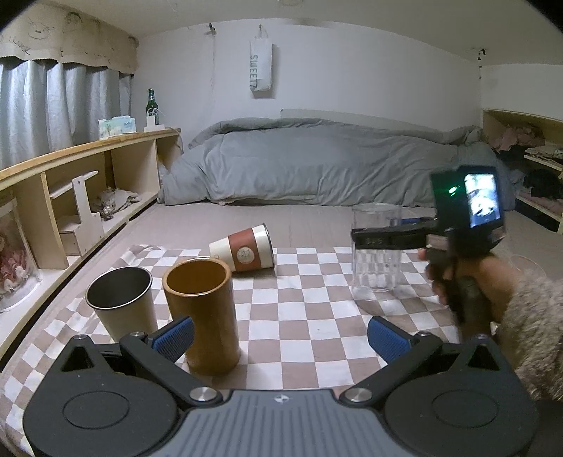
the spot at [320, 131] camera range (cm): 118.9
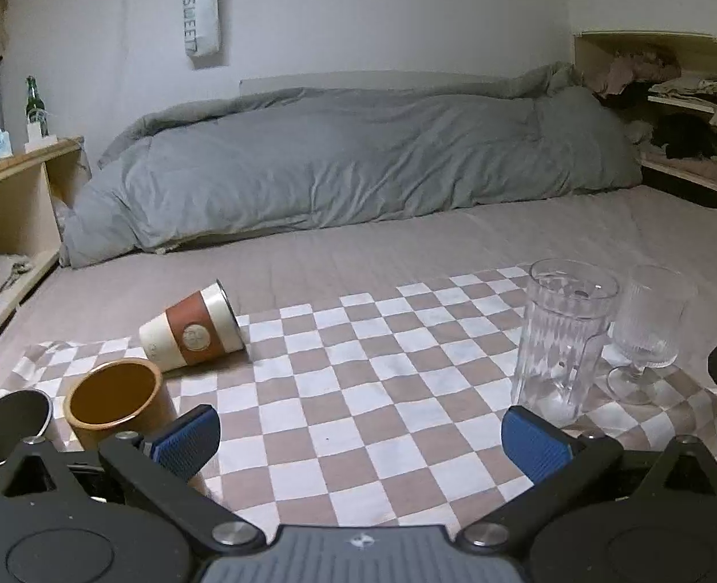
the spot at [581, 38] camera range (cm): 144.2
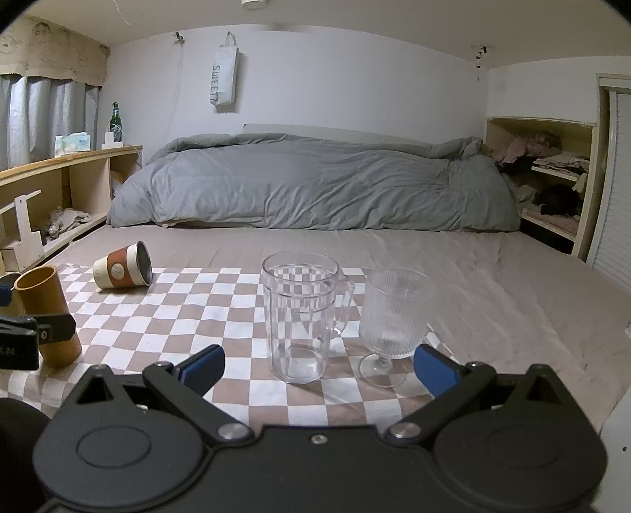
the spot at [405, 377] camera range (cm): 32.1
